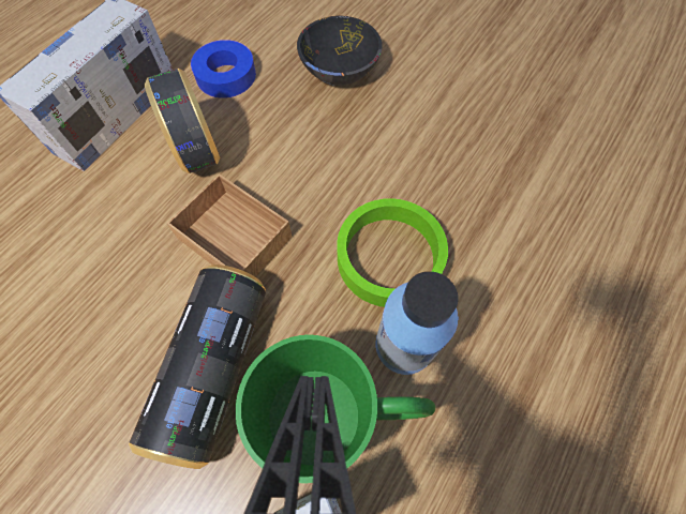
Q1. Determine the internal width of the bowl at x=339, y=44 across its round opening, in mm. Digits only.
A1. 80

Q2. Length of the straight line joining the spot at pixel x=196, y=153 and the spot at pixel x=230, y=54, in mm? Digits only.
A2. 160

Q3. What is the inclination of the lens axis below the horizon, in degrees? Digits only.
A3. 65

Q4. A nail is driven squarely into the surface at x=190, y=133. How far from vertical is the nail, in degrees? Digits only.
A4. 58

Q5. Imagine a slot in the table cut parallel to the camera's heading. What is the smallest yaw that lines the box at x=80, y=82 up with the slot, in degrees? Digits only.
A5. 30

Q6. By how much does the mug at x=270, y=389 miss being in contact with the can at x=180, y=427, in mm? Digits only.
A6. 20

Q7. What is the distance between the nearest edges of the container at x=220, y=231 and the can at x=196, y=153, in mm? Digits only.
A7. 13

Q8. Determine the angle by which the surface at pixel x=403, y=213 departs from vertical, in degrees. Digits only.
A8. 1

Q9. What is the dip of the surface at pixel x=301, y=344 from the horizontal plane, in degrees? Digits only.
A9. 85

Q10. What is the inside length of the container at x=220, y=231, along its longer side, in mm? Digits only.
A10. 76

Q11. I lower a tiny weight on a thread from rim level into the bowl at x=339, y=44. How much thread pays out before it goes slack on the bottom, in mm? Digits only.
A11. 25

